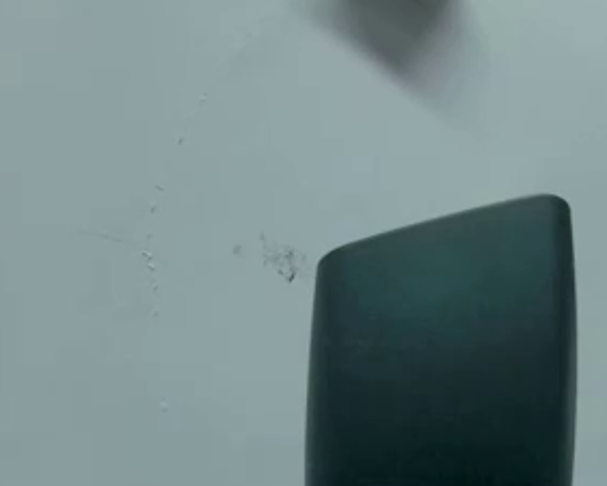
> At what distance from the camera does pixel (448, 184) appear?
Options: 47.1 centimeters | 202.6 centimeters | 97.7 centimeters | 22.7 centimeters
22.7 centimeters
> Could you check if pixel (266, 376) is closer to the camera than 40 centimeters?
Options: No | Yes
Yes
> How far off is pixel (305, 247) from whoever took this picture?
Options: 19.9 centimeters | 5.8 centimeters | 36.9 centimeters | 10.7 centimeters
19.9 centimeters
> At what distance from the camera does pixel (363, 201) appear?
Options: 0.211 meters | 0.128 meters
0.211 meters
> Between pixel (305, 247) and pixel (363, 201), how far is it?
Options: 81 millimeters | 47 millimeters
47 millimeters
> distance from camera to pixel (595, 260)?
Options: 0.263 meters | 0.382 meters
0.263 meters
